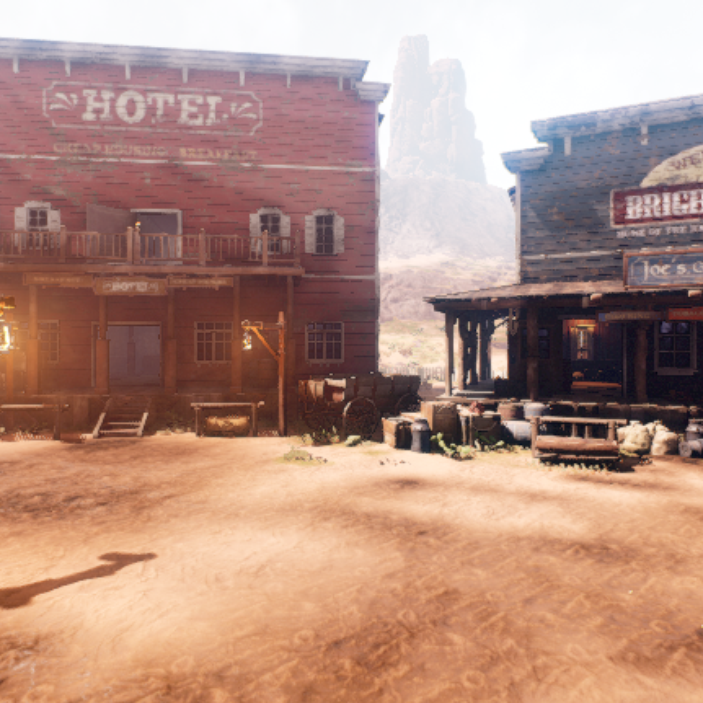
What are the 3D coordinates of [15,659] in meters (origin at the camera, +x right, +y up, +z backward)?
(-2.65, -2.42, -4.04)

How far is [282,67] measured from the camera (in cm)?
1874

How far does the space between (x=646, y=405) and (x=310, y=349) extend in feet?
35.8

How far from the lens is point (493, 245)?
254 feet

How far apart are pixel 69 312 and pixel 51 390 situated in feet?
9.50

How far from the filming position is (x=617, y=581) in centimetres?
557

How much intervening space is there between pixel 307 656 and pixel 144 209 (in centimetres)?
1733

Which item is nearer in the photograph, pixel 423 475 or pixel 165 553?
pixel 165 553

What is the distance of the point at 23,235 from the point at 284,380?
11231 millimetres

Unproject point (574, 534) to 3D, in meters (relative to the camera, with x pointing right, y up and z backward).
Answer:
(2.92, -2.40, -7.00)

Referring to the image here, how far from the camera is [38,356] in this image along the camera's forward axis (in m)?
15.3

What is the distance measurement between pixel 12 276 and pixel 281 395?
9990 millimetres

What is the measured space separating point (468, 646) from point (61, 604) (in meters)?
3.79

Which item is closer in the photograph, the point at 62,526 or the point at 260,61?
the point at 62,526

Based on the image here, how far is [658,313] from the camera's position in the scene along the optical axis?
500 inches

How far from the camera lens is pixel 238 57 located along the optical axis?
18405 millimetres

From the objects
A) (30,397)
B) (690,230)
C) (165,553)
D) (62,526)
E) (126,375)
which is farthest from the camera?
(126,375)

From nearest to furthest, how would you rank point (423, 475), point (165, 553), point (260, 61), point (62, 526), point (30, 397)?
point (165, 553), point (62, 526), point (423, 475), point (30, 397), point (260, 61)

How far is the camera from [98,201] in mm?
18061

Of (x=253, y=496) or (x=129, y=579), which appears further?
(x=253, y=496)

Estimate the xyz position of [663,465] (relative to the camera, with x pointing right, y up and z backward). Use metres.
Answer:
(6.39, -2.34, -11.01)

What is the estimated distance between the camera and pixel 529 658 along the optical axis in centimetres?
420

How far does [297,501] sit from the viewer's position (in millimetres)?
8268
